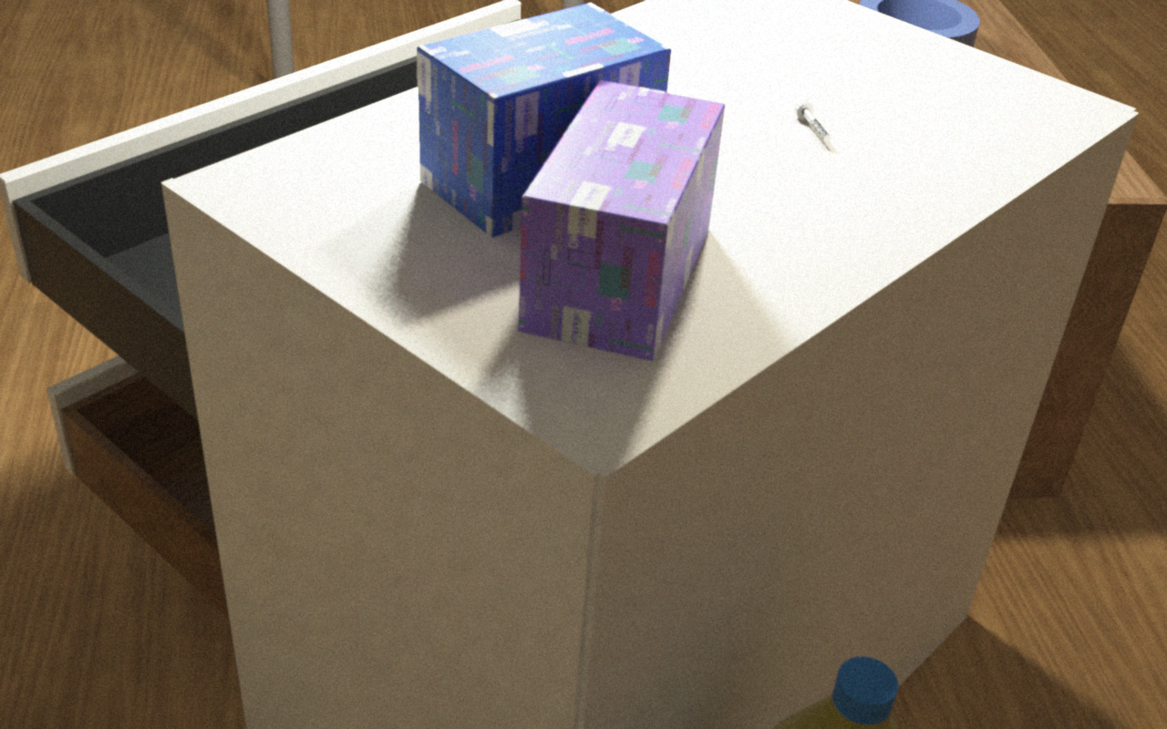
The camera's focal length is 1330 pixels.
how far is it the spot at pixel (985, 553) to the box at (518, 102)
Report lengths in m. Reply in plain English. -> Approximately 0.617 meters.
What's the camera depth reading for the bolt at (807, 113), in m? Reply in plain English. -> 0.791 meters.
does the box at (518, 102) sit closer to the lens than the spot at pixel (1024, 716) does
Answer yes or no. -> yes
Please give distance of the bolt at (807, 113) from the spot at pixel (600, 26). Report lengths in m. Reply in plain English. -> They're about 0.155 meters apart.
